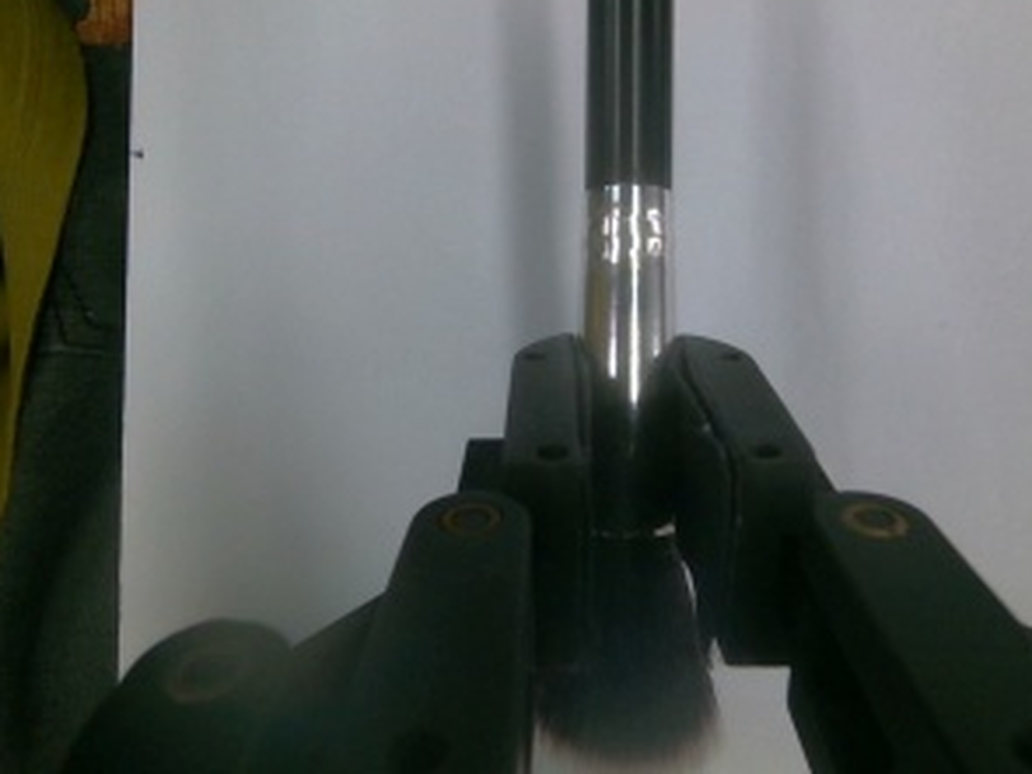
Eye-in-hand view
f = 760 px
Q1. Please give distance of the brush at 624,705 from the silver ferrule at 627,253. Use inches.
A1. 1.9 inches

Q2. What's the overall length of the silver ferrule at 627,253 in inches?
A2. 0.9 inches

